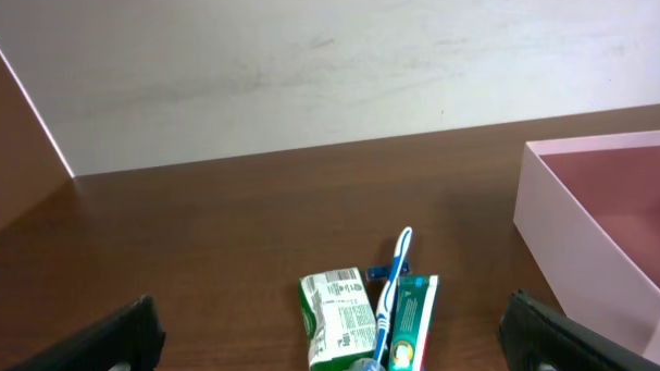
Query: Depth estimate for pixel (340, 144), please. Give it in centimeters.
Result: I'd estimate 62.4 cm.
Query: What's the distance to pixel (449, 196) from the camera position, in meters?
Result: Its depth is about 0.437 m.
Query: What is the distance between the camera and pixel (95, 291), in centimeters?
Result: Maybe 38.2 cm.
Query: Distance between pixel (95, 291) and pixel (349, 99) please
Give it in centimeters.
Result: I'd say 43.8 cm.
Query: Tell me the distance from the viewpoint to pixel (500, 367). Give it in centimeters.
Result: 24.5 cm.
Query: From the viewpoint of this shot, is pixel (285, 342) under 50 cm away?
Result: Yes
